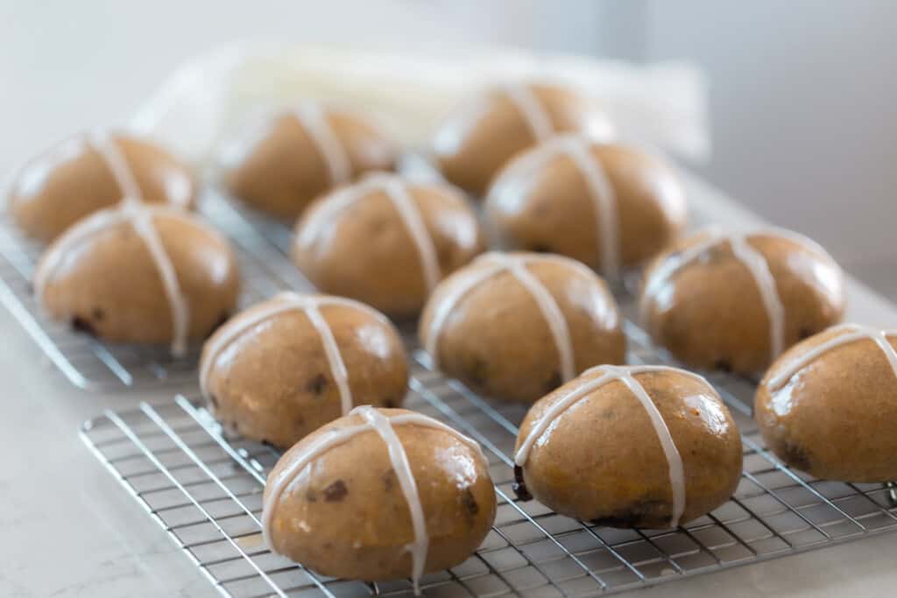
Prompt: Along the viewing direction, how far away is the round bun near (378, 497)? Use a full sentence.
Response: The camera sees the round bun near (378, 497) at a depth of 74.3 cm.

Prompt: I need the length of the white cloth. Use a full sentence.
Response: The longest measurement of the white cloth is around 30.3 cm.

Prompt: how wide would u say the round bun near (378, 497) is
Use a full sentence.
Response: The estimated width of the round bun near (378, 497) is 8.1 cm.

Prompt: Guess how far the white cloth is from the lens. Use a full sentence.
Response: From the lens, the white cloth is about 118.3 cm away.

